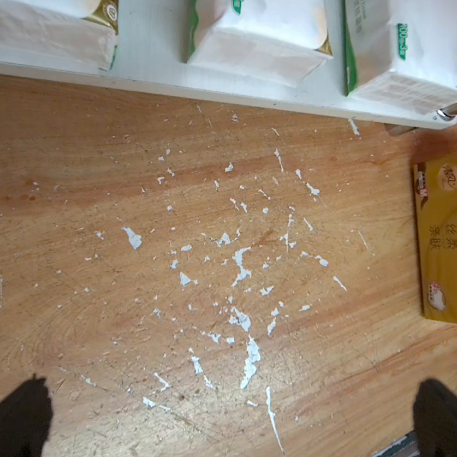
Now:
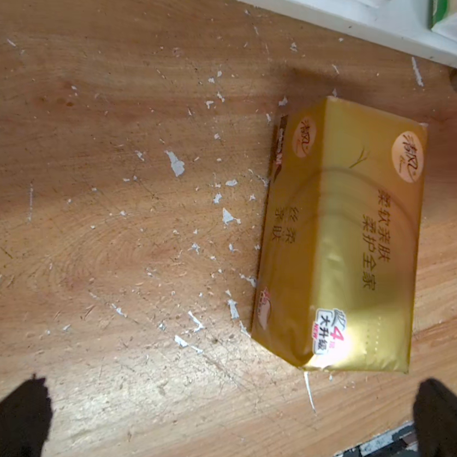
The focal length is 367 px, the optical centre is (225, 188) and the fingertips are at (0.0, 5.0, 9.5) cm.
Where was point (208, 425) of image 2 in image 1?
out of view
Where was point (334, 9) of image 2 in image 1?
[257, 92]
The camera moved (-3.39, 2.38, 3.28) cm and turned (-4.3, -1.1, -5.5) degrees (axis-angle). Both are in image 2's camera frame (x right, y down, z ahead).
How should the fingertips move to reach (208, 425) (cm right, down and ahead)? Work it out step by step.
Same point in image 1: out of view, so can't triangulate
Estimated depth ≈ 25.6 cm
Right of the camera ≈ -1.1 cm
Down from the camera ≈ 15.5 cm
Offset = (right, down, depth) − fingertips = (-1.1, 15.5, 25.6) − (0.0, 5.0, 9.5) = (-1.1, 10.5, 16.1) cm
Would the fingertips close on that exact spot? no
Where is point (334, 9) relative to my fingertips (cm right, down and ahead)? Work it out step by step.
Same point in image 1: (257, 92)
Lens distortion: small
With the camera's turn undone = (257, 92) rotated by (4.3, 1.1, 5.5) degrees = (276, 66)
Parallax in x = 276 − 334 = -58 px
Pixels from centre = 276 − 225 = 51 px
Depth = (focal length × move right − pixels from centre × move ahead) ÷ parallax = (367 × (-3.39) − 51 × 3.28) ÷ (-58) = (-1244.13 − 167.28) ÷ (-58) = -1411.41 ÷ (-58) = 24.3 cm
Right of the camera ≈ 7.3 cm
Down from the camera ≈ -11.1 cm
Offset = (right, down, depth) − fingertips = (7.3, -11.1, 24.3) − (0.0, 5.0, 9.5) = (7.3, -16.1, 14.8) cm
Would the fingertips close on that exact spot? no
